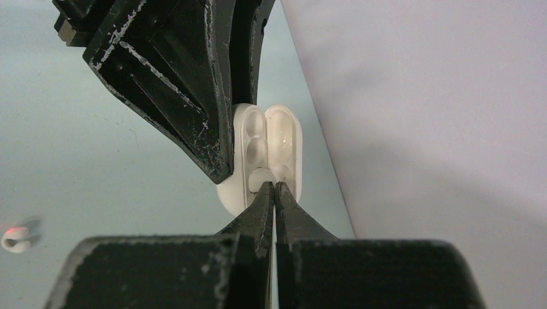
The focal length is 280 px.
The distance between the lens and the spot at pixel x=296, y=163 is 6.0 inches.
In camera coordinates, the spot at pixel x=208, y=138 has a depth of 5.4 inches.
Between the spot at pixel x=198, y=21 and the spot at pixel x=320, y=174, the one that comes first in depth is the spot at pixel x=198, y=21.
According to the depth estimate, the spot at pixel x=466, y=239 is 18.4 inches from the camera.
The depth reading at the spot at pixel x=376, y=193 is 22.7 inches.
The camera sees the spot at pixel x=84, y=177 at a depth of 13.8 inches.
